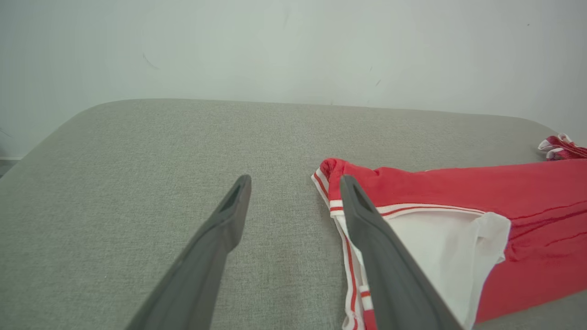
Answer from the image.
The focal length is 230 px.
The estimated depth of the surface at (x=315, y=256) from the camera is 19 centimeters.
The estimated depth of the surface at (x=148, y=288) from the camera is 16 centimeters.
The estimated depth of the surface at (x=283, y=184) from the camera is 24 centimeters.
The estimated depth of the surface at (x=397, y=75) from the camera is 59 centimeters.
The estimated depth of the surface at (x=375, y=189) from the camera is 22 centimeters.
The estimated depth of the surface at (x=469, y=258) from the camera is 17 centimeters.
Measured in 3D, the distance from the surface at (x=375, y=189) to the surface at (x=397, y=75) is 49 centimeters.
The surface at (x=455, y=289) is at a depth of 15 centimeters.
